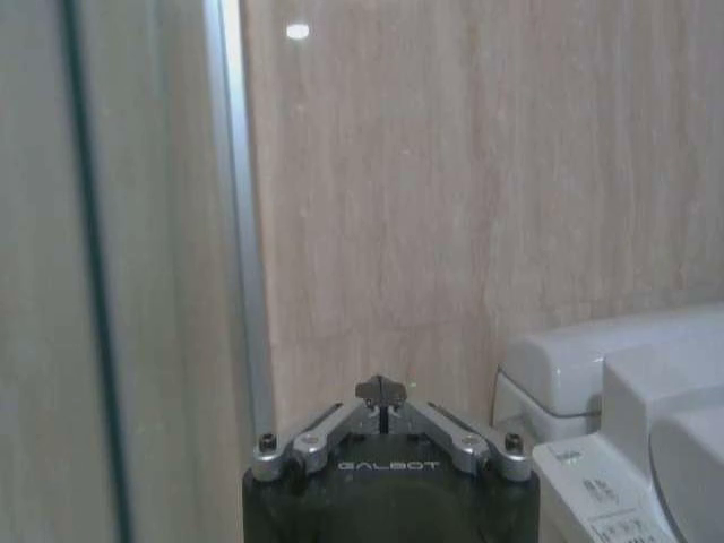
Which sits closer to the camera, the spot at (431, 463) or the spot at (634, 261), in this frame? The spot at (431, 463).
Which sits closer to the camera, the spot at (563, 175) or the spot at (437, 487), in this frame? The spot at (437, 487).
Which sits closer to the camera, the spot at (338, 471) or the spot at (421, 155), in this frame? The spot at (338, 471).
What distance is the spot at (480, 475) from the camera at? 12.2 centimetres.
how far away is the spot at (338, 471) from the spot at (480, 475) 4.7 centimetres.
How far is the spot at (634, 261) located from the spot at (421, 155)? 42.6 centimetres.
